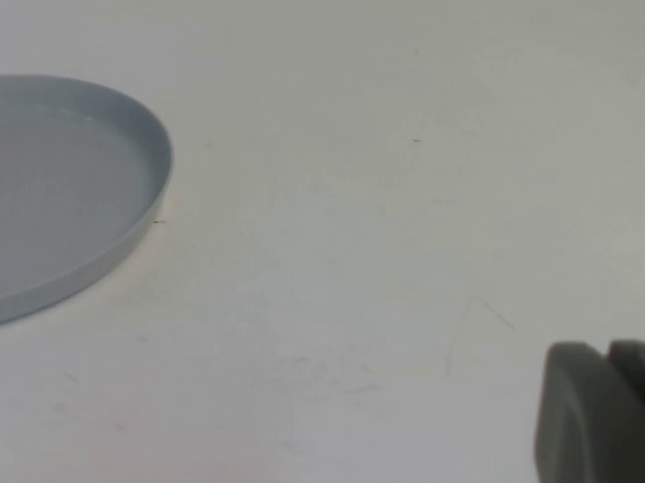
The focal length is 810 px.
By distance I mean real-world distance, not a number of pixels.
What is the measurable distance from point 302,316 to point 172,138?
0.164 meters

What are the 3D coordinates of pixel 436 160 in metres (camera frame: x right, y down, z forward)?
(0.063, -0.045, 0.451)

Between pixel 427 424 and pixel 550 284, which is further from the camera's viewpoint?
pixel 550 284

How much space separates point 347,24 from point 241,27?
0.251 ft

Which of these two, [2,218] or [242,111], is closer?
[2,218]

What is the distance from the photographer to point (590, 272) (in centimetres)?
38.0

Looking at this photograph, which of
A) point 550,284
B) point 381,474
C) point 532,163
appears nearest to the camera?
point 381,474

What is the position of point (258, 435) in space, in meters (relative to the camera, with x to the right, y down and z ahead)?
(-0.024, 0.073, 0.302)

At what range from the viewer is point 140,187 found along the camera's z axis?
0.419 m

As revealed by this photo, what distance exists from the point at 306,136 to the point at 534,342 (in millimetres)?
188

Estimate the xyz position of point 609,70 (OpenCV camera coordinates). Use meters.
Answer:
(0.186, -0.111, 0.539)

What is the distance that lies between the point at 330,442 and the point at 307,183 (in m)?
0.168

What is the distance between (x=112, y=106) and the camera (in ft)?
1.541

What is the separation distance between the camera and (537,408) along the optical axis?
0.316 m

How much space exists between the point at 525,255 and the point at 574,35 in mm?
254

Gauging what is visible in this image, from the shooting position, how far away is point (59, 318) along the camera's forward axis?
0.346 meters

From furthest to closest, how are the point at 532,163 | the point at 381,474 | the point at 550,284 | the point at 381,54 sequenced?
the point at 381,54, the point at 532,163, the point at 550,284, the point at 381,474

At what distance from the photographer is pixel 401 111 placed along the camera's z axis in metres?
0.491

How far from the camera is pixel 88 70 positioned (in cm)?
52.4

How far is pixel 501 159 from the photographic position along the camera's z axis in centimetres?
45.2

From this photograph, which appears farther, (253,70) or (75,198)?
(253,70)

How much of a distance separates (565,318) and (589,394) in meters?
0.267

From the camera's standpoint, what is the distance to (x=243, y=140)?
462mm
